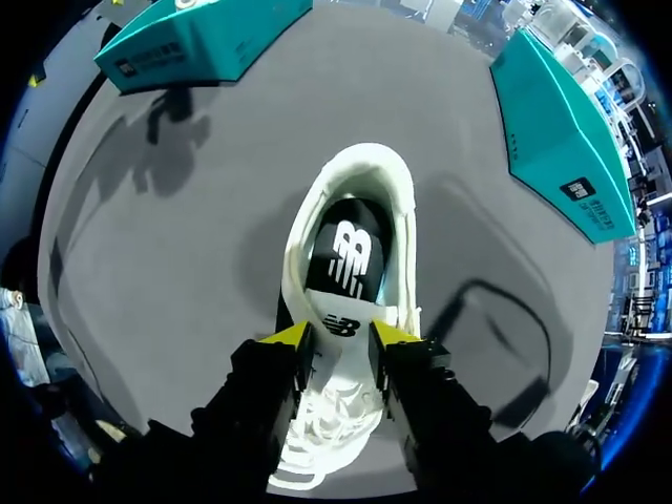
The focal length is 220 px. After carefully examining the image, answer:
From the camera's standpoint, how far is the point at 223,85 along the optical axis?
8.93 inches

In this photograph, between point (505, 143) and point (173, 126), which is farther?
point (505, 143)

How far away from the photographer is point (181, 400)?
0.168 meters

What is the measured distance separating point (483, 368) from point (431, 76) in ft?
1.382

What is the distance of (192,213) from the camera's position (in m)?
0.202

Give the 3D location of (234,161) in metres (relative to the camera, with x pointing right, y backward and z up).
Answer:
(-0.116, -0.213, 0.089)

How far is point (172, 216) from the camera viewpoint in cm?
19.9

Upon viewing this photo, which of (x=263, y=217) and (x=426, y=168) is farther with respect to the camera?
(x=426, y=168)

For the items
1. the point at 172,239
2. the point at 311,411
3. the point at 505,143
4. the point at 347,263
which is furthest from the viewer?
the point at 505,143

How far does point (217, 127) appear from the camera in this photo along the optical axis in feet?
0.713

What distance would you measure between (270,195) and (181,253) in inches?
4.67

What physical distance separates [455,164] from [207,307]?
0.321 m

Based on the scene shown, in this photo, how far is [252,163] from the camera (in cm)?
21.4

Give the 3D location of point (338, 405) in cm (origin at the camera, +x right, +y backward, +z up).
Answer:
(-0.1, -11.3, -10.3)

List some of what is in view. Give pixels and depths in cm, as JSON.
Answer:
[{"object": "white shoe", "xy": [306, 210], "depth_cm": 12.4}, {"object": "black insole", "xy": [347, 257], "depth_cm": 16.7}, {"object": "tongue", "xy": [338, 320], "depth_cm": 11.3}]

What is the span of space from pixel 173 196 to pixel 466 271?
0.344 m

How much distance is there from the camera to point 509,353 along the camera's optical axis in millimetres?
207

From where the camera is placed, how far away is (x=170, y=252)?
0.194 meters
